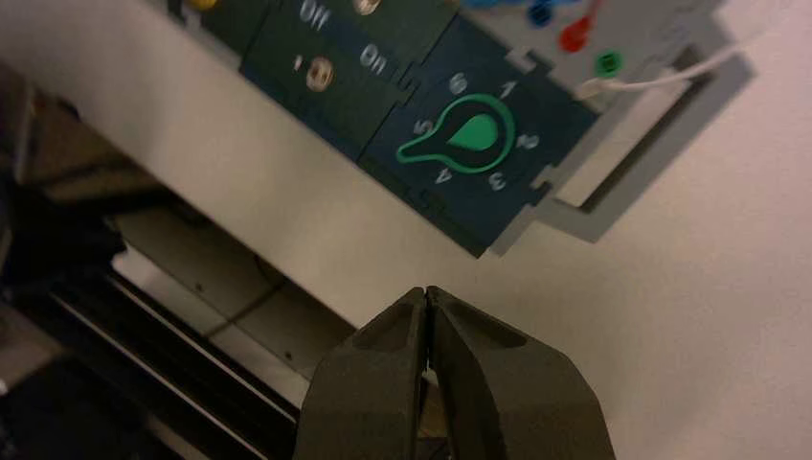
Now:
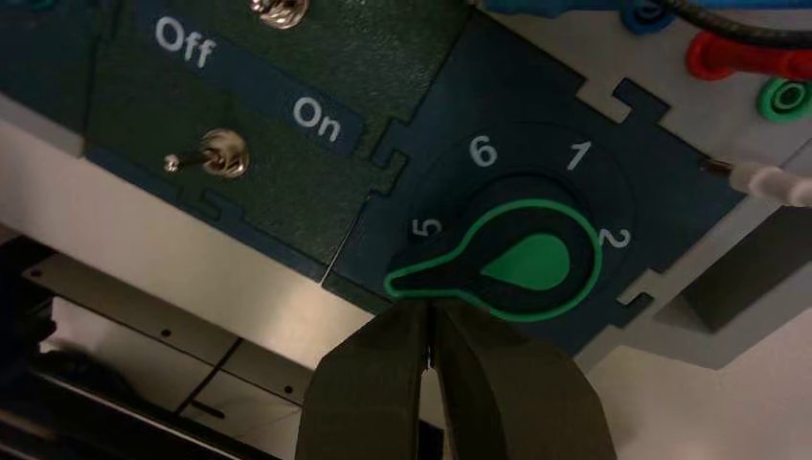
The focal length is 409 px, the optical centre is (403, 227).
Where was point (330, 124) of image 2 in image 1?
[380, 62]
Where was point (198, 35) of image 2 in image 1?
[323, 7]
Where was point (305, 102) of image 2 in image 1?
[370, 48]
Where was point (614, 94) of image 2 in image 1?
[526, 56]
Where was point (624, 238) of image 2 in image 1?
[535, 141]
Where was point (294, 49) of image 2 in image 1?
[369, 21]
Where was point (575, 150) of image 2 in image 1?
[506, 87]
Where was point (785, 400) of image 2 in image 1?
[690, 362]
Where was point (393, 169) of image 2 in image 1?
[409, 90]
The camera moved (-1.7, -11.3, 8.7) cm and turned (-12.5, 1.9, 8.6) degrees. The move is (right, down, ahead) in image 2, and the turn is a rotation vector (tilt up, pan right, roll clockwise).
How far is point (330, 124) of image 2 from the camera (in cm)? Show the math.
In image 1: (380, 62)
Lens distortion: small
Without the rotation = (380, 62) rotated by (12.5, -1.9, -8.6) degrees = (328, -47)
Shift in y = -47 - 124 = -171 px
Pixels from centre = -47 - 227 = -274 px
Depth = (focal length · move down - pixels from centre · move ahead) / shift = (409 · (-11.3) - (-274) · 8.7) / (-171) = (-4621.7 - (-2383.8)) / (-171) = -2237.9 / (-171) = 13.1 cm
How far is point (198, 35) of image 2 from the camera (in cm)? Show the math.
In image 1: (323, 7)
Lens distortion: small
Without the rotation = (323, 7) rotated by (12.5, -1.9, -8.6) degrees = (250, -109)
Shift in y = -109 - 35 = -144 px
Pixels from centre = -109 - 227 = -336 px
Depth = (focal length · move down - pixels from centre · move ahead) / shift = (409 · (-11.3) - (-336) · 8.7) / (-144) = (-4621.7 - (-2923.2)) / (-144) = -1698.5 / (-144) = 11.8 cm
